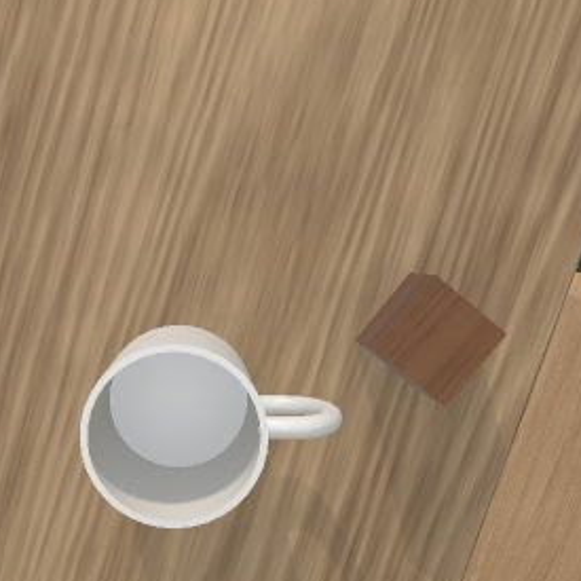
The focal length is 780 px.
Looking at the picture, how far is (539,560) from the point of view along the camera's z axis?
1428mm

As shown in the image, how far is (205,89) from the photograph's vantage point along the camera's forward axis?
1.273ft

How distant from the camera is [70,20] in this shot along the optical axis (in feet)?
1.242

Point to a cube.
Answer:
(432,336)

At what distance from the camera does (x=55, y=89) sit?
379 mm

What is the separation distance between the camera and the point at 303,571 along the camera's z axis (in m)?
0.404

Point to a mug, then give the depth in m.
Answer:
[186,427], 0.389 m
